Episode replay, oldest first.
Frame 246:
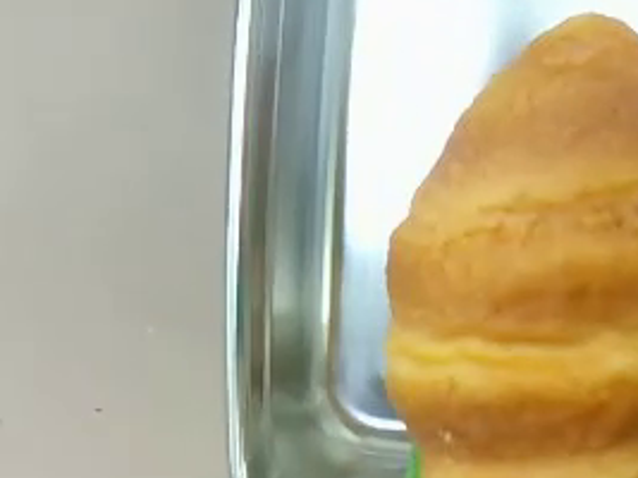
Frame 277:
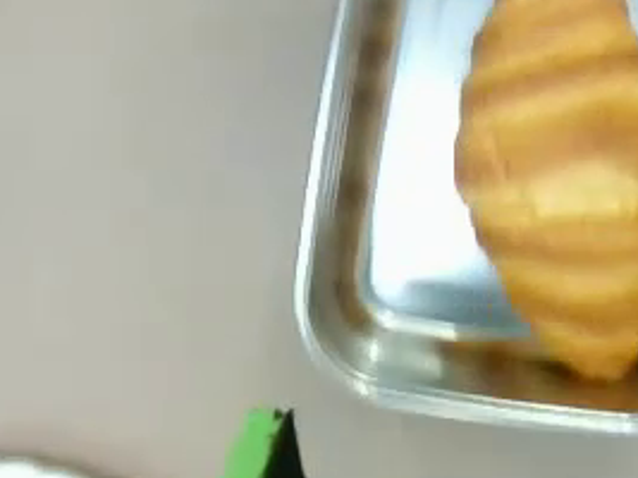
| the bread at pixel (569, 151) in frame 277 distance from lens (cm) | 24 |
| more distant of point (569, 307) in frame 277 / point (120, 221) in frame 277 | point (120, 221) in frame 277 |
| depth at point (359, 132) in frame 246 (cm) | 22 |
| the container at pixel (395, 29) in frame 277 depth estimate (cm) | 28 |
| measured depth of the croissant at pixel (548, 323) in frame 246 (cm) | 10 |
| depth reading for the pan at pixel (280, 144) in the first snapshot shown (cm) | 18 |
